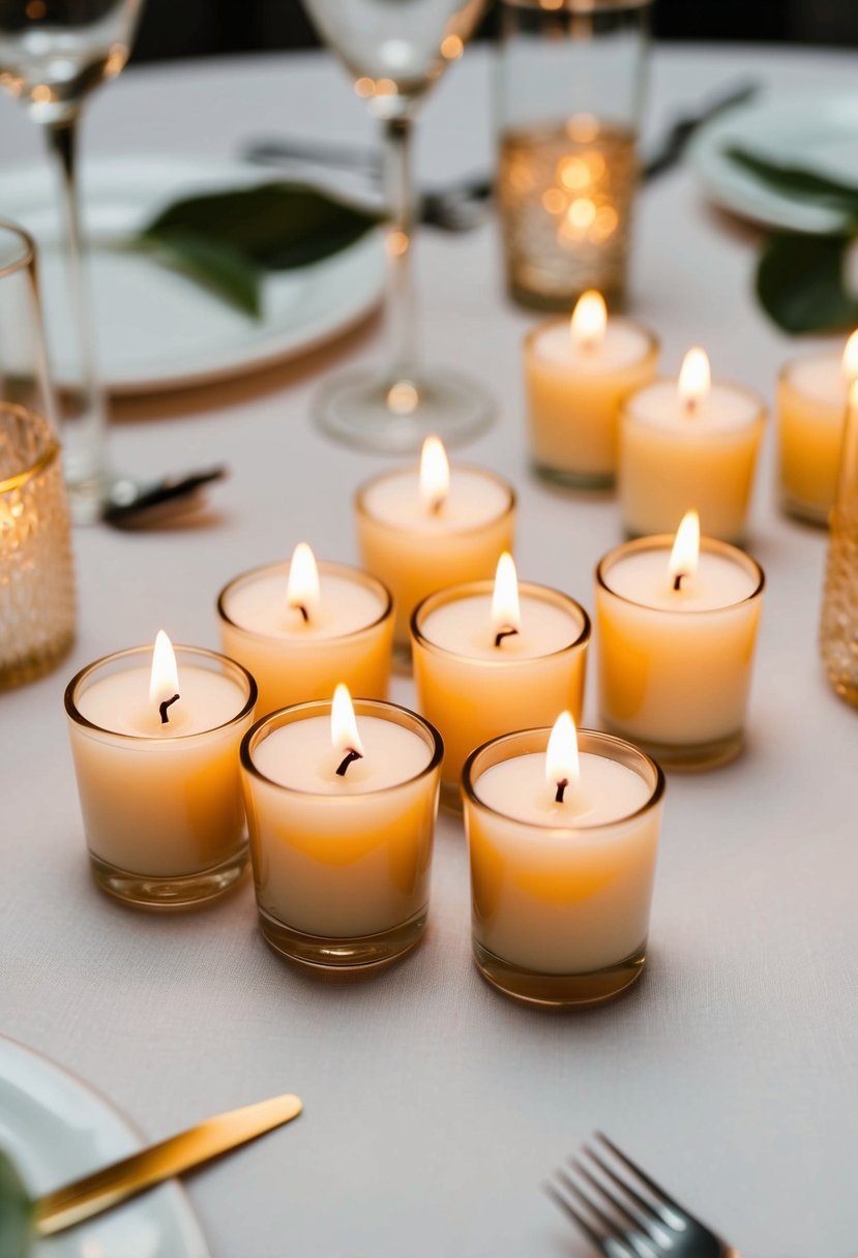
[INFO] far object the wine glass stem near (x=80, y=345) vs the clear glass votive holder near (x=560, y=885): The wine glass stem.
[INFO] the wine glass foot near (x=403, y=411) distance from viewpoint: 94.7 cm.
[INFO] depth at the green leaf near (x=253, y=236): 100.4 cm.
